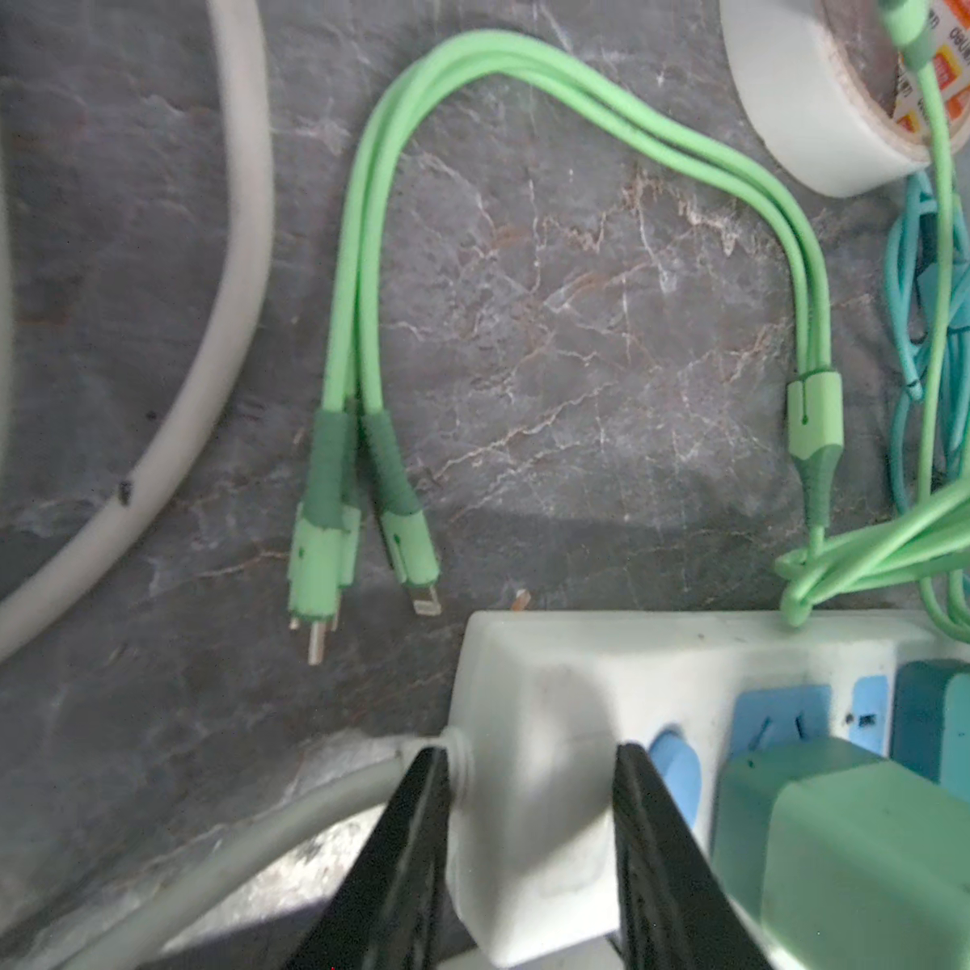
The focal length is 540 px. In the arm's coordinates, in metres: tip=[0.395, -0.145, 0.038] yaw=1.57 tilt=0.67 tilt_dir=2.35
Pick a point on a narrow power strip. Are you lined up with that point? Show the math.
Narrow power strip: at (546, 664)
Where the gripper would land if lowered vertically: (523, 777)
Gap right in the image ≈ 0.002 m
Gap up in the image ≈ 0.019 m
Image right, in the arm's axes = (cos(yaw), sin(yaw)) = (cos(1.57), sin(1.57)) = (0.001, 1.000)
Image up, in the arm's axes = (-sin(yaw), cos(yaw)) = (-1.000, 0.001)
Move = gap right · image right + gap up · image up = 0.002 · (0.001, 1.000) + 0.019 · (-1.000, 0.001) = (-0.019, 0.002) m
Target = tip + move = (0.395, -0.145) + (-0.019, 0.002) = (0.376, -0.143) m
Distance to move = √((-0.019)² + 0.002²) = 0.019 m
Lined up (within 0.02 m)? 0.019 < 0.02, so yes
